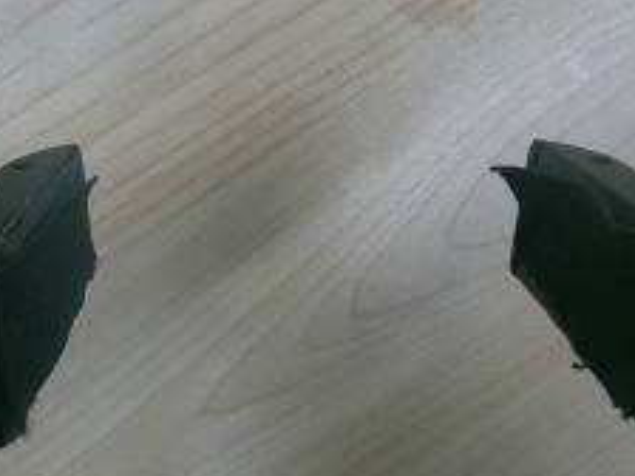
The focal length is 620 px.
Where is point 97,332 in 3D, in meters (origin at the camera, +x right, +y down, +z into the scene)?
(-0.055, 0.024, 0.151)

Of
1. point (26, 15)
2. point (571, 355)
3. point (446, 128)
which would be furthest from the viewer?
point (571, 355)

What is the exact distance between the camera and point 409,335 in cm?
16.6

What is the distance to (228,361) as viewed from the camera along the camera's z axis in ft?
0.521

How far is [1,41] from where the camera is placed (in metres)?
0.131

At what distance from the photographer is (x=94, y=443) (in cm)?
15.8

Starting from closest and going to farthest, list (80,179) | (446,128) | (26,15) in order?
1. (80,179)
2. (26,15)
3. (446,128)

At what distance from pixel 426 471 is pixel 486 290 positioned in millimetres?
54

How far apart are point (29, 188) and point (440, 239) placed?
105mm

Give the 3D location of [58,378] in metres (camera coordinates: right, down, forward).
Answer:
(-0.066, 0.035, 0.152)

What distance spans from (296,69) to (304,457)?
10.2cm

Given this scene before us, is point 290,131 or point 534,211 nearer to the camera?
point 534,211

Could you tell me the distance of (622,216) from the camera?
8.7 centimetres

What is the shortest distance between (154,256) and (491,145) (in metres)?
0.088

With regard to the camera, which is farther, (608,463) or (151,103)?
(608,463)

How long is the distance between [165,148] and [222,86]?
0.020 metres

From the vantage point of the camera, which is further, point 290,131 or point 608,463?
point 608,463

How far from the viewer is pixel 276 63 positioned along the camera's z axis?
14.3 cm

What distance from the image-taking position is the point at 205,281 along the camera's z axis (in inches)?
6.02

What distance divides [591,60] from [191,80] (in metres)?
0.099

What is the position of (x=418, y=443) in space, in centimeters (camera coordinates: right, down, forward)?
(2.7, 5.6, 17.4)

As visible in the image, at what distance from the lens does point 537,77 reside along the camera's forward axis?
0.509 feet

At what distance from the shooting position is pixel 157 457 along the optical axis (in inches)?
6.37
